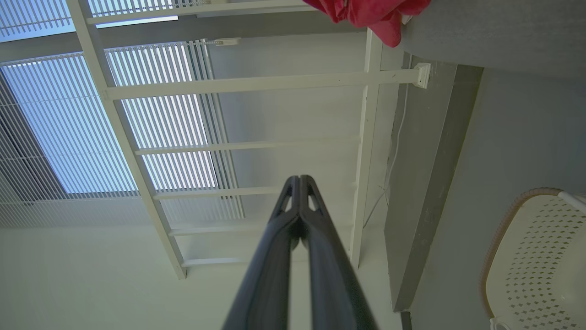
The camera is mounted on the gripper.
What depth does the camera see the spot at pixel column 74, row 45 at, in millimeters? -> about 747 mm
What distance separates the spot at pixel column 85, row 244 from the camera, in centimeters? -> about 114.1 cm
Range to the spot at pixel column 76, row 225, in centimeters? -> about 119.4 cm
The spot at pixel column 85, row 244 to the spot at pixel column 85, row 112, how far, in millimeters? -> about 724 mm
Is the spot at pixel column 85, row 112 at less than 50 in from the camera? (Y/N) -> Y
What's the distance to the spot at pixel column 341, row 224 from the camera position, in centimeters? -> about 107.0 cm
